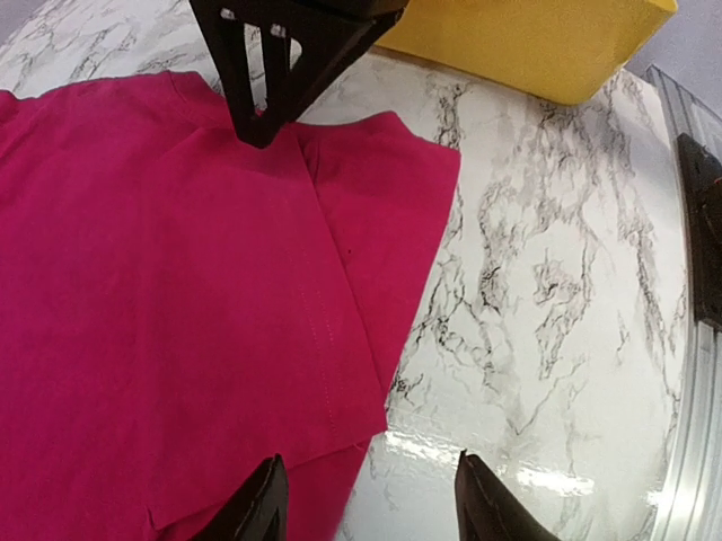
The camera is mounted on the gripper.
Question: How far are the fingers' ends from the magenta cloth at <170, 317>? Roughly is fine.
Answer: 125 millimetres in a straight line.

